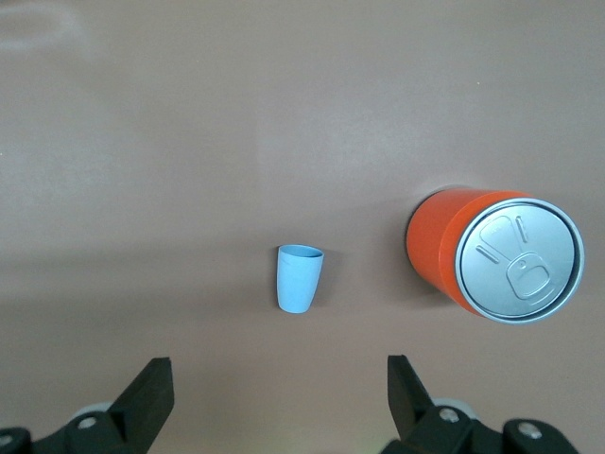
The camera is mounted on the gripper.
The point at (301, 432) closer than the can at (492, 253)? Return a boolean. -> False
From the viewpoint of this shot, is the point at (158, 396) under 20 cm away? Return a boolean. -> True
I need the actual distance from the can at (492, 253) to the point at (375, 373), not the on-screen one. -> 35.7 cm
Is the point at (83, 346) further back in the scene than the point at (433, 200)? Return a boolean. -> True
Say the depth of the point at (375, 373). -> 70.2 cm
